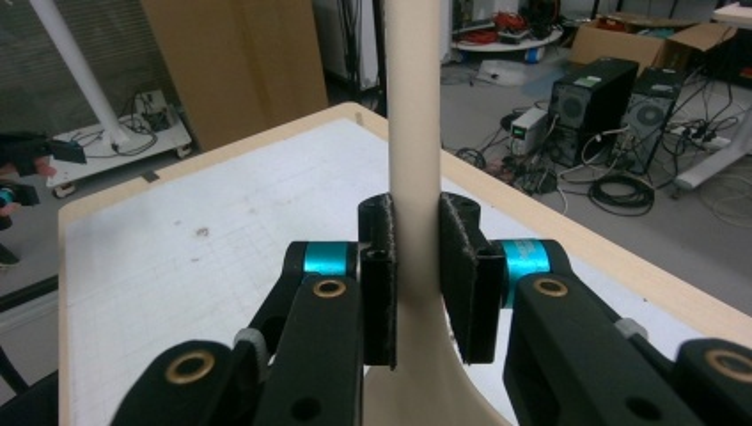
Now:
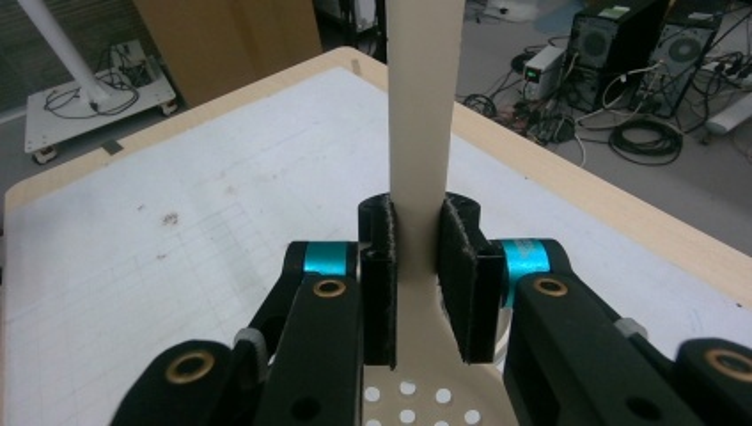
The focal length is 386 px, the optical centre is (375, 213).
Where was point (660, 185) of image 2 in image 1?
[635, 234]
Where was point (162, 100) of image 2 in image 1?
[178, 144]
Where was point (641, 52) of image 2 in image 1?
[613, 116]
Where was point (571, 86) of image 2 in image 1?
[553, 143]
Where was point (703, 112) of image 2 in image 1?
[672, 170]
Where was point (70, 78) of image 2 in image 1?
[94, 122]
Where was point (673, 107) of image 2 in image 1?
[645, 165]
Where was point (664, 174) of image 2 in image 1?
[638, 224]
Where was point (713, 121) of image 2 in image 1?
[681, 178]
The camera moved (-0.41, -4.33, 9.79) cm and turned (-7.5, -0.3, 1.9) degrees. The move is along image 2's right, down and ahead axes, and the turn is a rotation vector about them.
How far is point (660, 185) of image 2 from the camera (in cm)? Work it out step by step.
Same point in image 1: (635, 234)
Lens distortion: small
Corrected for the turn = (635, 234) rotated by (7.5, 0.3, -1.9) degrees = (638, 175)
Shift in x = 638 − 660 = -22 px
Pixels from centre = 638 − 375 = 263 px
Depth = (focal length × move right − pixels from centre × move ahead) / shift = (386 × (-0.41) − 263 × 9.79) / (-22) = (-158.26 − 2574.77) / (-22) = -2733.03 / (-22) = 124.2 cm
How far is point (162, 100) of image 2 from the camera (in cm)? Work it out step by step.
Same point in image 1: (178, 144)
Lens distortion: small
Corrected for the turn = (178, 144) rotated by (7.5, 0.3, -1.9) degrees = (171, 97)
Shift in x = 171 − 162 = 9 px, too small to triangulate
Depth ≈ 191.5 cm
